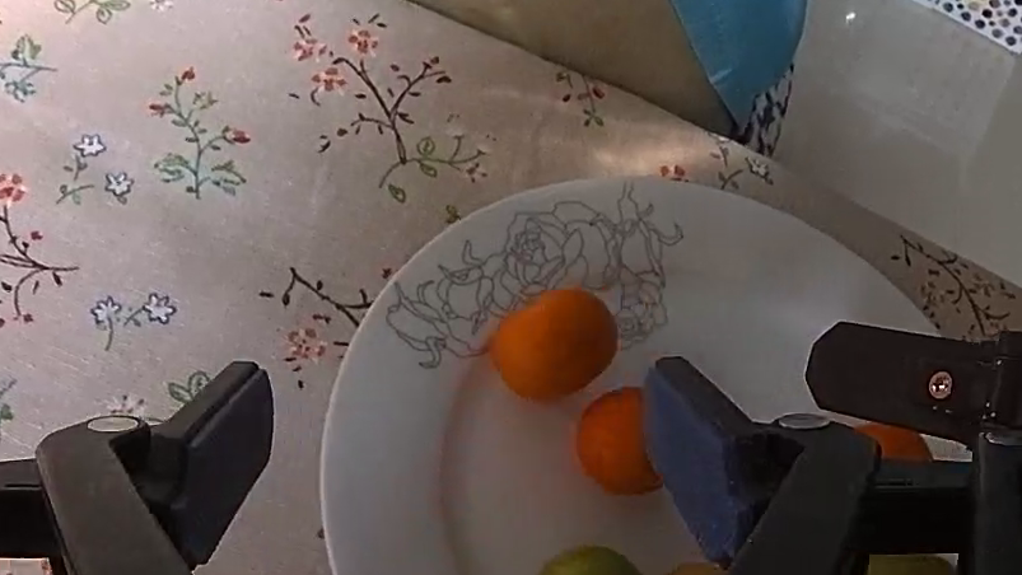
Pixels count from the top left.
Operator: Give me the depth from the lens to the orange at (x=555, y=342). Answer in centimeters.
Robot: 25 cm
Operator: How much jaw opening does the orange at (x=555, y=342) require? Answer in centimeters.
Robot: 3 cm
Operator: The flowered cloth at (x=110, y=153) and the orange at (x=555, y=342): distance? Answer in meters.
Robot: 0.15 m
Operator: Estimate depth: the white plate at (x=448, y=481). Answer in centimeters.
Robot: 23 cm
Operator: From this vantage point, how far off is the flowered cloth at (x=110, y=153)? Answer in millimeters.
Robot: 287 mm
